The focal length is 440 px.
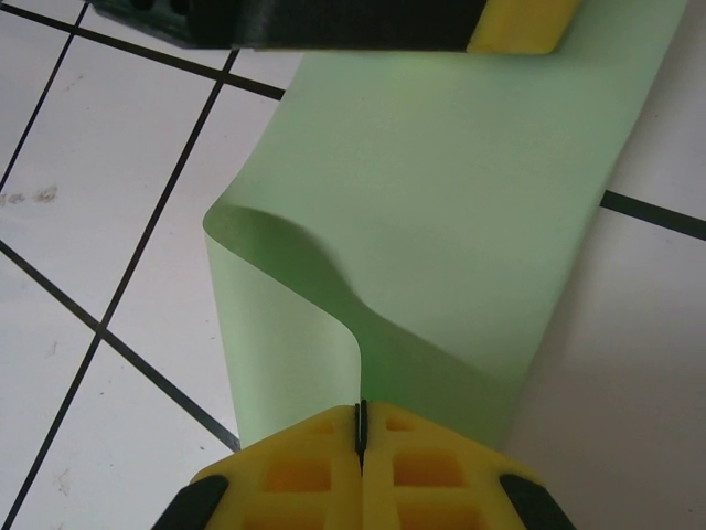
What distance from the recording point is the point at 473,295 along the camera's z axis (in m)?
0.105

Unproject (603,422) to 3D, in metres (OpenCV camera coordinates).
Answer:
(0.053, 0.032, 0.090)

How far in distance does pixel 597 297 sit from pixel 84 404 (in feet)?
0.538

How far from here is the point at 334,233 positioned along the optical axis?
0.123 m

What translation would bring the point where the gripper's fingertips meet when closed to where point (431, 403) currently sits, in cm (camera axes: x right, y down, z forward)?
(1.7, -0.2, 1.2)

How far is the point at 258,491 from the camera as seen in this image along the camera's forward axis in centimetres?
6.1

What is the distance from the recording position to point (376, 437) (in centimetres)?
7.5

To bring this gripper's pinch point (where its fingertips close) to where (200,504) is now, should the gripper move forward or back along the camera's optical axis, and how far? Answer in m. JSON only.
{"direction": "back", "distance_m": 0.036}

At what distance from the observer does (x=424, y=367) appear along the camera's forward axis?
4.21 inches

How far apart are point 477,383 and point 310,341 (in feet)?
0.148

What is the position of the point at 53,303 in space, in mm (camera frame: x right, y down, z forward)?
(-117, 13, 168)

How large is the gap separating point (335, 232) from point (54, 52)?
0.178 metres

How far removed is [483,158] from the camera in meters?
0.110

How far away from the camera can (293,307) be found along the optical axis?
124mm

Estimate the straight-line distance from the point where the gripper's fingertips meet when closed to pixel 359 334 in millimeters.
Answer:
28

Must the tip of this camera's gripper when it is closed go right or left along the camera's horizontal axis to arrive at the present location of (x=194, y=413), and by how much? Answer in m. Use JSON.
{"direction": "left", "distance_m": 0.050}

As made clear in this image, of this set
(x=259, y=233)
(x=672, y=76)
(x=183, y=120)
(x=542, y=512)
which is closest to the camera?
(x=542, y=512)

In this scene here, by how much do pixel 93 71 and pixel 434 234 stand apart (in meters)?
0.169

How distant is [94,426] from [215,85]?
0.126 m

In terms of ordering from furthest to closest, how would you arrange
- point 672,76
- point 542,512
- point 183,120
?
point 183,120, point 672,76, point 542,512

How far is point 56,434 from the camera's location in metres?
0.155

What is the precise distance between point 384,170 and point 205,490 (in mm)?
89

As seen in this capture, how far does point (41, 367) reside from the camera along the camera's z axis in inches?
6.49

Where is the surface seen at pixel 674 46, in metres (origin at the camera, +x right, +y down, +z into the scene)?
(0.072, -0.050, 0.097)

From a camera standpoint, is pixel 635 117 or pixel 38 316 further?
pixel 38 316

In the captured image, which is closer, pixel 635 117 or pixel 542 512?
pixel 542 512

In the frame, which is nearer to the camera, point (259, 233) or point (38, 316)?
point (259, 233)
